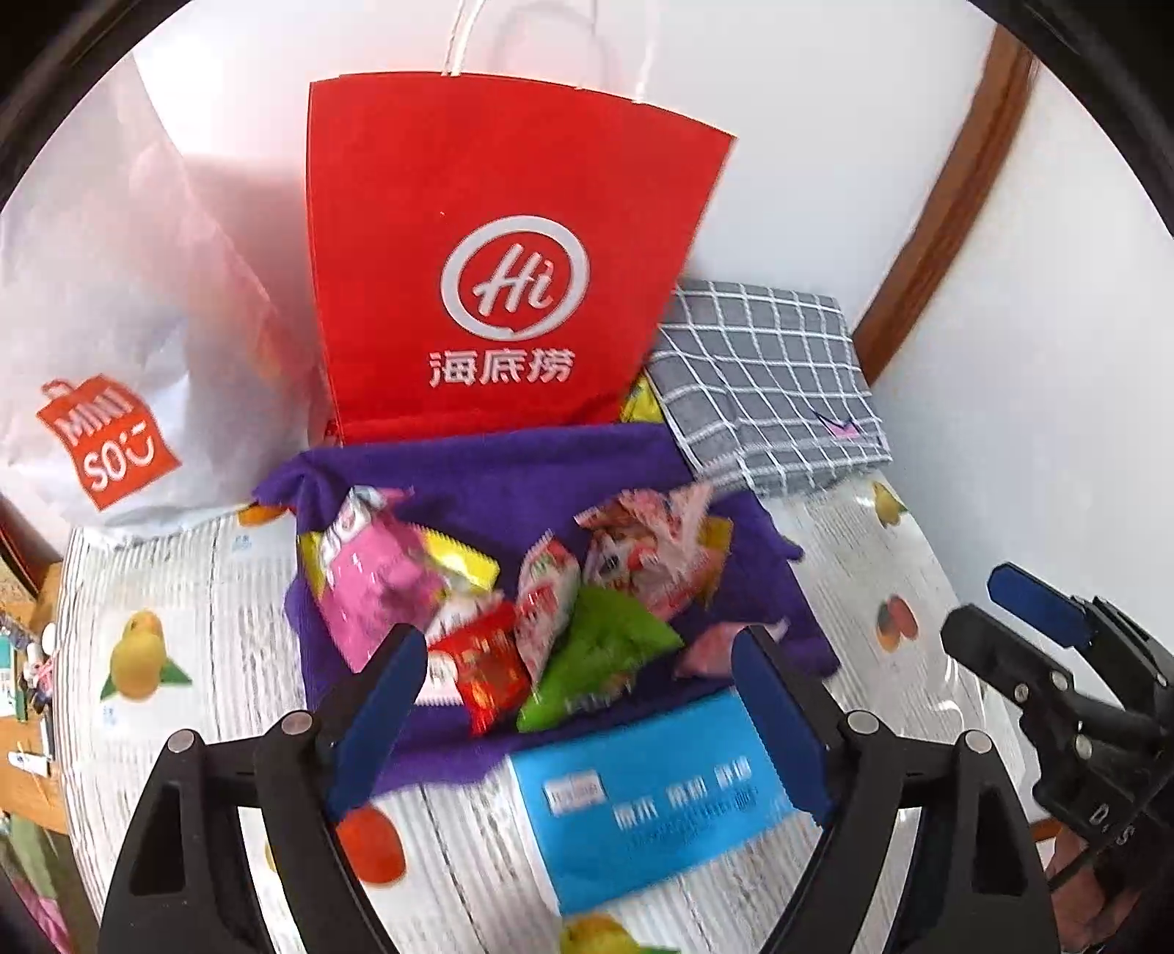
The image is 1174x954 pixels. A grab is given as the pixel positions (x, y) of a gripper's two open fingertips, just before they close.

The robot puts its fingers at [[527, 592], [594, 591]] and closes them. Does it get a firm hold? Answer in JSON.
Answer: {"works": true}

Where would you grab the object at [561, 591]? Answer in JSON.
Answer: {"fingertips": [[525, 581], [597, 589]]}

